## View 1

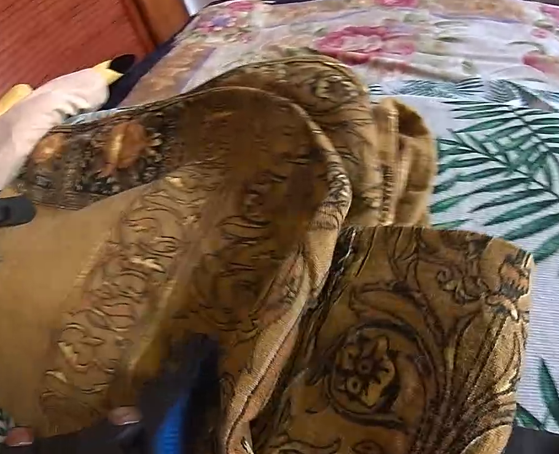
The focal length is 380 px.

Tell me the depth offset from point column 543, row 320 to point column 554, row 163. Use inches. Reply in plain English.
Along the optical axis, point column 554, row 163 is offset behind point column 543, row 320 by 2.1 inches.
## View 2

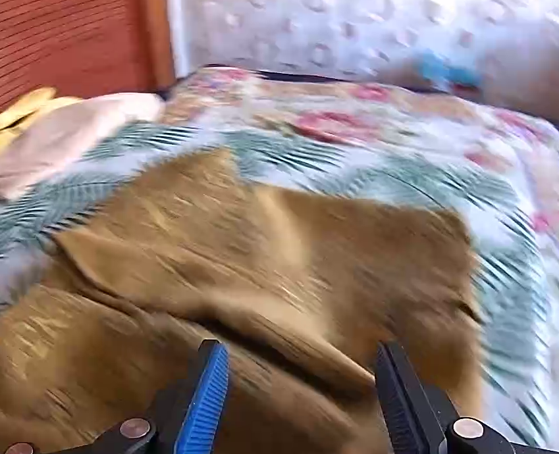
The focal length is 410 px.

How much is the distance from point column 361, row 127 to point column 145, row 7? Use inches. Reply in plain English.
Point column 361, row 127 and point column 145, row 7 sit about 35.4 inches from each other.
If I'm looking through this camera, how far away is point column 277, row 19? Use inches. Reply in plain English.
The distance between the lens and point column 277, row 19 is 82.5 inches.
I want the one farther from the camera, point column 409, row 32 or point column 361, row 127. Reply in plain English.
Of point column 409, row 32 and point column 361, row 127, the more distant from the viewpoint is point column 409, row 32.
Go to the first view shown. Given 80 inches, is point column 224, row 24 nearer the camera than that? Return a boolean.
True
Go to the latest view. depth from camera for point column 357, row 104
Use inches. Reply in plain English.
The estimated depth of point column 357, row 104 from the camera is 56.6 inches.
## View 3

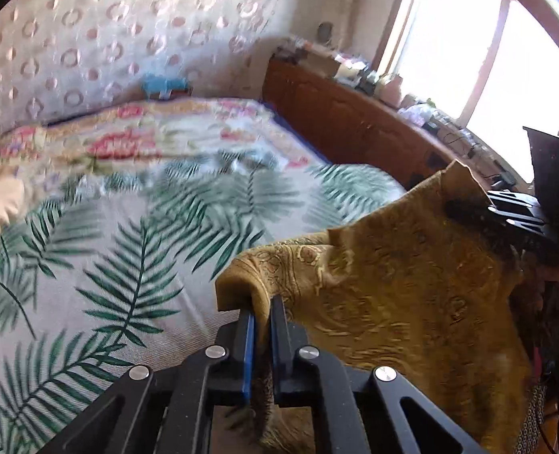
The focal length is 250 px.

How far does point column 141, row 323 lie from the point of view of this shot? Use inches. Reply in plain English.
From where the picture was taken, point column 141, row 323 is about 5.6 inches away.
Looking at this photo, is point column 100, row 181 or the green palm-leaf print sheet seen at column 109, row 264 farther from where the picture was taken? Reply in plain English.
Between point column 100, row 181 and the green palm-leaf print sheet seen at column 109, row 264, the greater distance from the camera belongs to point column 100, row 181.
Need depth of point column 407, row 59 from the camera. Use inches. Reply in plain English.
From where the picture was taken, point column 407, row 59 is about 54.0 inches away.
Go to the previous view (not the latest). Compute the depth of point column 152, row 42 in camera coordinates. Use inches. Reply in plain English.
The camera sees point column 152, row 42 at a depth of 55.6 inches.
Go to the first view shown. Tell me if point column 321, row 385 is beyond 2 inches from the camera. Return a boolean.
True
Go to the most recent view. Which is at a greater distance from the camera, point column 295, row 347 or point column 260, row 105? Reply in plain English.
Of the two, point column 295, row 347 and point column 260, row 105, the farther is point column 260, row 105.
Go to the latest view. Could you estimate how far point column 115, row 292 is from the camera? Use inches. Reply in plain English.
The camera is separated from point column 115, row 292 by 5.9 inches.
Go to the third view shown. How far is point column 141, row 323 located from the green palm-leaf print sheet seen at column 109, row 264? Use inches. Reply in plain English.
The distance separating point column 141, row 323 and the green palm-leaf print sheet seen at column 109, row 264 is roughly 2.4 inches.
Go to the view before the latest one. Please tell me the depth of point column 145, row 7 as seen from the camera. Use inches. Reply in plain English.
From the lens, point column 145, row 7 is about 51.7 inches away.
